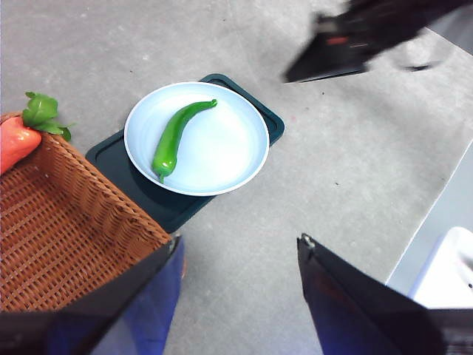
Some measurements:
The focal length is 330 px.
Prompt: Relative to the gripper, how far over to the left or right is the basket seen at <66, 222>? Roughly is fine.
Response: 20 cm to the left to line up with the basket seen at <66, 222>.

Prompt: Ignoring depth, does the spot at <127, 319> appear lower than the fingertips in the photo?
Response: Yes.

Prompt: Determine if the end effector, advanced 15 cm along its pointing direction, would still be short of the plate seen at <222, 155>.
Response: Yes.

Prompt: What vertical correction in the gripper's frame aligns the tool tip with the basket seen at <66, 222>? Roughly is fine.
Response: The up/down move of the end effector in its own frame that lines it up with the basket seen at <66, 222> is 11 cm down.

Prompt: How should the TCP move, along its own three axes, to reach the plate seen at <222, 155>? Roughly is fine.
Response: In the gripper's own frame, the offset from the fingertips to the plate seen at <222, 155> is 3 cm to the left, 7 cm down and 35 cm forward.

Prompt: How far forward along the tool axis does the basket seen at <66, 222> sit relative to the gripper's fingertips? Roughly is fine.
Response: The basket seen at <66, 222> is 23 cm ahead.

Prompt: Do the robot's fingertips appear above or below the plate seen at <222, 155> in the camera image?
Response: In the camera image, the robot's fingertips are below the plate seen at <222, 155>.

